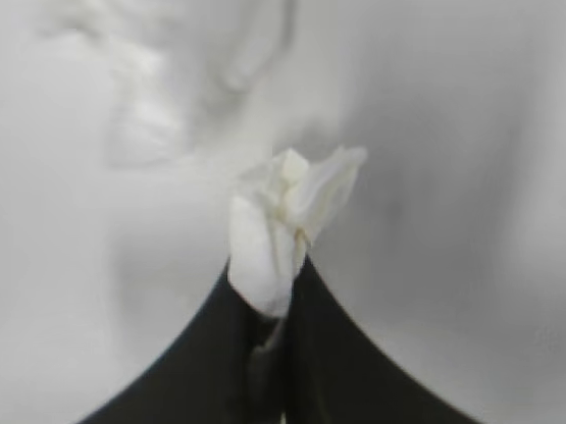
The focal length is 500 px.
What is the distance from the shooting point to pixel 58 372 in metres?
0.173

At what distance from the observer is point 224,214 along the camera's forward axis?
150 mm

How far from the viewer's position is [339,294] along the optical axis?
0.163 meters

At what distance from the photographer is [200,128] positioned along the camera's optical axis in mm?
138

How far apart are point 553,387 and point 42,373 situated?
176 millimetres

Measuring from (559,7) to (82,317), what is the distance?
0.538 ft

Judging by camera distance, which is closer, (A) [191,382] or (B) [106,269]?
(A) [191,382]

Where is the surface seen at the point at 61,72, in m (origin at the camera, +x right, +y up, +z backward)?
(-0.058, 0.037, -0.130)

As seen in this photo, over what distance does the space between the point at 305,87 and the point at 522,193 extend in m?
0.072

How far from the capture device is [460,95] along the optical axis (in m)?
0.136

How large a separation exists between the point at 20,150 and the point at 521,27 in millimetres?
138

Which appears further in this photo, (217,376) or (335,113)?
(335,113)

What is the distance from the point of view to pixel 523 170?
0.146 meters

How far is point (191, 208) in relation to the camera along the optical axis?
14.9 centimetres

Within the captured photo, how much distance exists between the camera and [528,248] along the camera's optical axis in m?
0.157

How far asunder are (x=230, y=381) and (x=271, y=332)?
1.02 inches

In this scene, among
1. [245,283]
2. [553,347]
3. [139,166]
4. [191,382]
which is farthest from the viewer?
[553,347]

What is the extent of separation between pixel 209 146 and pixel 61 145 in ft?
0.135

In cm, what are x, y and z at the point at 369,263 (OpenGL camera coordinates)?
(2.7, -1.6, -15.8)

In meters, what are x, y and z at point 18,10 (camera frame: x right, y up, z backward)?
(-0.066, 0.050, -0.123)

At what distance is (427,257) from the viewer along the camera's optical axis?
0.158m

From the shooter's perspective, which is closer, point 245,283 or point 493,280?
point 245,283

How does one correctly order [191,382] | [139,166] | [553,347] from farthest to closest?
[553,347], [139,166], [191,382]
